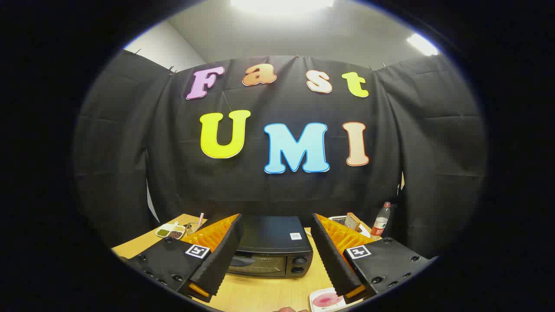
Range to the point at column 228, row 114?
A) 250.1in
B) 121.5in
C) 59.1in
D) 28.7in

D

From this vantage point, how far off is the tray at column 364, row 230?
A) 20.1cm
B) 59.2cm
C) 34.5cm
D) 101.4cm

C

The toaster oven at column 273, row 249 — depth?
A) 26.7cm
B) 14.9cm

A

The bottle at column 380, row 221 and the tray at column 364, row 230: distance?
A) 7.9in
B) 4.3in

A

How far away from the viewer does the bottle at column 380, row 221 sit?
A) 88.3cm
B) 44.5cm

B

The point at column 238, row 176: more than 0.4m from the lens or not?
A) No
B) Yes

B

